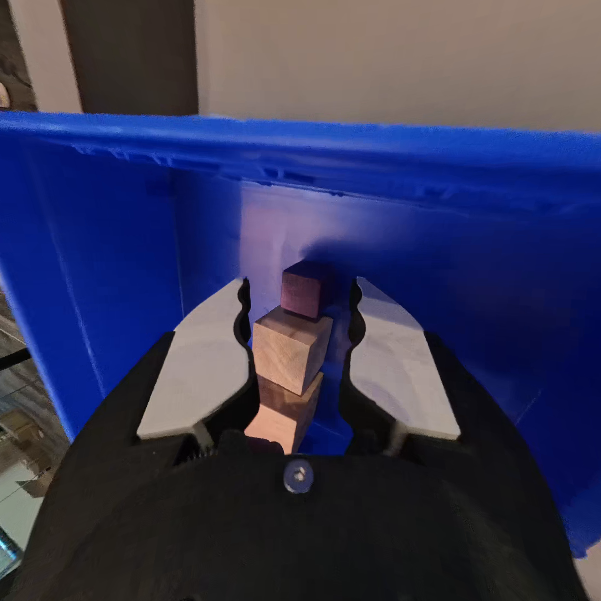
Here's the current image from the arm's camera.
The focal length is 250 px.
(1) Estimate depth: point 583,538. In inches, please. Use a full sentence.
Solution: The camera is separated from point 583,538 by 4.1in.
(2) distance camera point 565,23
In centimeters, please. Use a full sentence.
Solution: The range from the camera to point 565,23 is 9.3cm.
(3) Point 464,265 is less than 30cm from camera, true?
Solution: Yes.
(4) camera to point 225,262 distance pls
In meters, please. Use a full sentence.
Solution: The camera sees point 225,262 at a depth of 0.194m.
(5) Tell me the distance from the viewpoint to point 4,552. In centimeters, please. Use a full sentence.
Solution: From the viewpoint of this photo, point 4,552 is 320.8cm away.
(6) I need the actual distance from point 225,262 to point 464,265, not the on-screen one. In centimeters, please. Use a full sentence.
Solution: The actual distance between point 225,262 and point 464,265 is close to 15.7cm.
